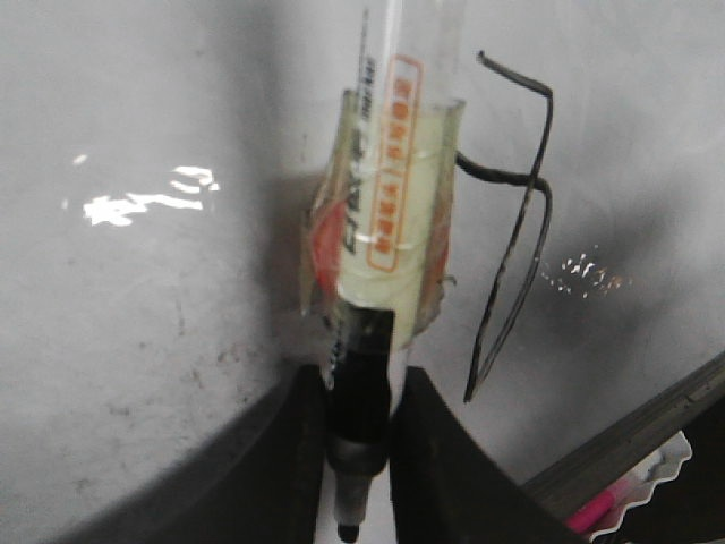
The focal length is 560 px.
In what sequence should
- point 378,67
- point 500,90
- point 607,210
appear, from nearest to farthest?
1. point 378,67
2. point 500,90
3. point 607,210

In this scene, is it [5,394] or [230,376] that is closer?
[5,394]

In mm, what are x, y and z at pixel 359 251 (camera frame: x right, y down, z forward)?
(-1, 0, 95)

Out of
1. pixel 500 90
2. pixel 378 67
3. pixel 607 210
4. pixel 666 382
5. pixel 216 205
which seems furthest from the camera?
pixel 666 382

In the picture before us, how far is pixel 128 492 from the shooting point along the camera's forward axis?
0.354ft

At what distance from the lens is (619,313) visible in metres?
0.21

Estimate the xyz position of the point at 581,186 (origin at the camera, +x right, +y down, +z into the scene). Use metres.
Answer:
(0.073, -0.021, 0.186)

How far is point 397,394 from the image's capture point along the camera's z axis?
9.9 centimetres

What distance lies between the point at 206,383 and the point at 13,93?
0.06 m

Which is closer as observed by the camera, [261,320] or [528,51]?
[261,320]

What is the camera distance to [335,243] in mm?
97

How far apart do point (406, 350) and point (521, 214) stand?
0.271ft

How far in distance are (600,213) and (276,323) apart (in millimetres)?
129

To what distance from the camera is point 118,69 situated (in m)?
0.10

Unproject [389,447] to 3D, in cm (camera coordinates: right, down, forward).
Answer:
(0.5, 3.7, 10.5)

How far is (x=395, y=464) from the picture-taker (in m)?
0.10

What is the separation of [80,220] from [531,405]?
14.9cm

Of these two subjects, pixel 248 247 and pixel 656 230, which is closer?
pixel 248 247

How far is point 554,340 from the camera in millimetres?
189

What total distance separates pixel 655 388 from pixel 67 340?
0.23m

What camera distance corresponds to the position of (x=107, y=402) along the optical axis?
0.339ft

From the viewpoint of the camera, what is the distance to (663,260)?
229 mm

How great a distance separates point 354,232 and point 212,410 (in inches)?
2.03
